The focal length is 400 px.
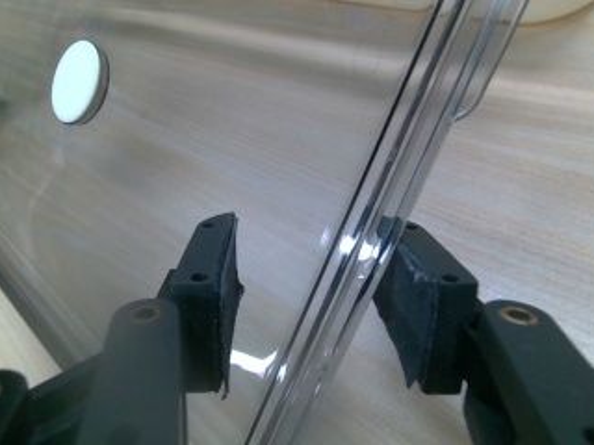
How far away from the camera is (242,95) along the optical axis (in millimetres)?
186

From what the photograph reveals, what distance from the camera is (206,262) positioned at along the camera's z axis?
0.076m

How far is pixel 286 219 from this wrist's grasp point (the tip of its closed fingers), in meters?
0.032

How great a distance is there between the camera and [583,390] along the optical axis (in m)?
0.054

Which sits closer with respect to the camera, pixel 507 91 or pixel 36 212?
pixel 507 91

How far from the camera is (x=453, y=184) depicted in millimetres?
137

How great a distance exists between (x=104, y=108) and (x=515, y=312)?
0.737 ft

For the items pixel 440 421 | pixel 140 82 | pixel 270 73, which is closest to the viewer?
pixel 440 421

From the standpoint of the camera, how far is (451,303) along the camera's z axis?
0.230 ft

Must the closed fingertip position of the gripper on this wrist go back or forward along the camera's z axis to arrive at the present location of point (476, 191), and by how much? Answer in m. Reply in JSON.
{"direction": "forward", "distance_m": 0.021}

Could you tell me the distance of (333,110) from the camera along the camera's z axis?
0.162 metres

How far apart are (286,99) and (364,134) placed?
47 millimetres

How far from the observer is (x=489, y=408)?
6.7 centimetres

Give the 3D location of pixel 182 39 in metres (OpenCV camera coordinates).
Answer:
(-0.065, -0.103, 0.223)

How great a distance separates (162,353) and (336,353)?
0.053m

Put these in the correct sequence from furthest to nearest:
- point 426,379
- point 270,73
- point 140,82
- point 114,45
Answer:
point 114,45
point 140,82
point 270,73
point 426,379

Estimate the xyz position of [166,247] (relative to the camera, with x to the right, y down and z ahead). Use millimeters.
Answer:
(-55, 10, 165)

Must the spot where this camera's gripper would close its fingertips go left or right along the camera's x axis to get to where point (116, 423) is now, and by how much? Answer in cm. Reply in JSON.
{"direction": "left", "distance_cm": 2.4}

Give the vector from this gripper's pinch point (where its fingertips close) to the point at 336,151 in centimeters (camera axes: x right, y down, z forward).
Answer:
(1.3, -3.2, 3.5)

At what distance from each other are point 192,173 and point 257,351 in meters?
0.089

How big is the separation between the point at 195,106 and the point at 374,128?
0.094 meters

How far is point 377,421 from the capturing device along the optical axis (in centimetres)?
11.1

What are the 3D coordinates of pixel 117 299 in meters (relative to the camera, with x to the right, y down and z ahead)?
(-0.076, 0.033, 0.166)

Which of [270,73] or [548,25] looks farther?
[270,73]

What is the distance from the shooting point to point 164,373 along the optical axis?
0.184 ft

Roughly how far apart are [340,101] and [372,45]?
3.2 cm

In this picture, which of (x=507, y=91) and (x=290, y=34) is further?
(x=290, y=34)
